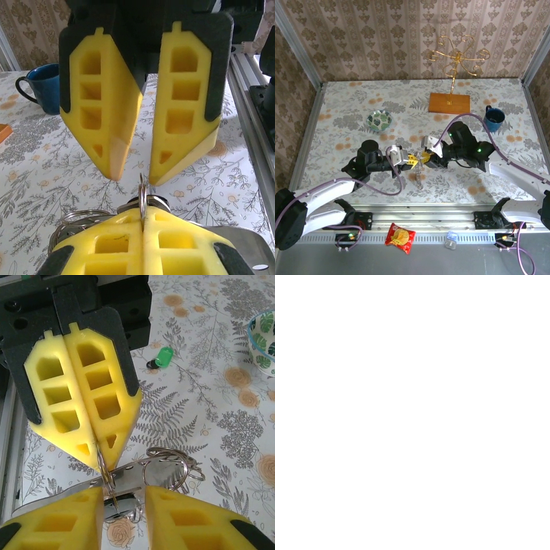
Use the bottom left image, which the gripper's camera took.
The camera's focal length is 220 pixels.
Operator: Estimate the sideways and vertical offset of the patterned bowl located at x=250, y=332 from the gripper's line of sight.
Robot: Right 18.9 cm; up 4.1 cm
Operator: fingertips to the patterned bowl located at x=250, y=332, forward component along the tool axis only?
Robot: 27.1 cm
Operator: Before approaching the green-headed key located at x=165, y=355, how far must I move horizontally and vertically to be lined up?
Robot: Right 7.2 cm; up 0.1 cm
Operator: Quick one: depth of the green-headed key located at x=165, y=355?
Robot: 36.4 cm
